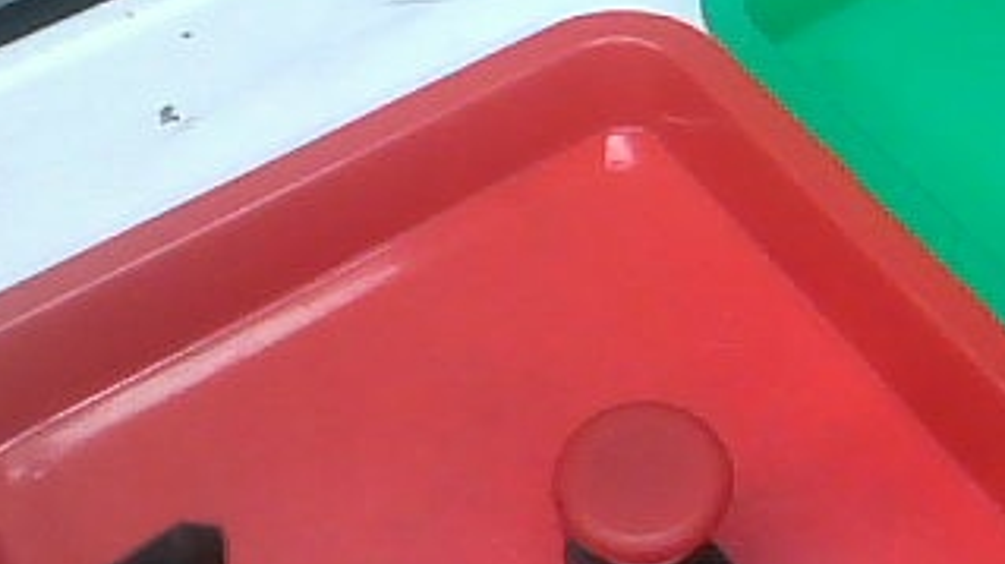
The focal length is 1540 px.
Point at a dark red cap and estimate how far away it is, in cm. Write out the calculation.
Location: (644, 474)
Edge pixels: (565, 445), (717, 521)
Apparent span = √((717 - 565)² + (521 - 445)²) = 170 px
Physical span ≈ 3.6 cm
Distance = focal length · physical span / apparent span = 1540 · 3.6 / 170 = 32.6 cm
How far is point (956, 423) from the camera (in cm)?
40.5
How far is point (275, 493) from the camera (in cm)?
40.9
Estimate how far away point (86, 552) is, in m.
0.399
